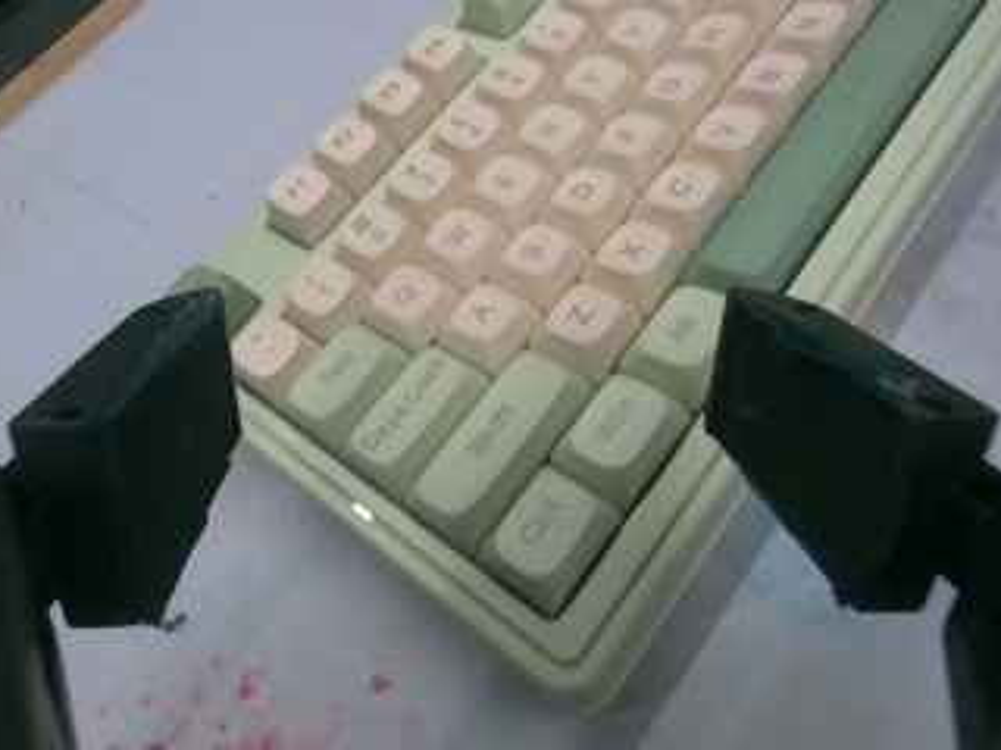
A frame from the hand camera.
Which is further off, the keyboard or the green space bar? Answer in a sentence. For the keyboard versus the green space bar, the deeper object is the keyboard.
Report the depth value at the Ctrl key near x=545, y=542. A rough figure will do. Answer in a sentence. As far as I can tell, the Ctrl key near x=545, y=542 is 0.12 m from the camera.
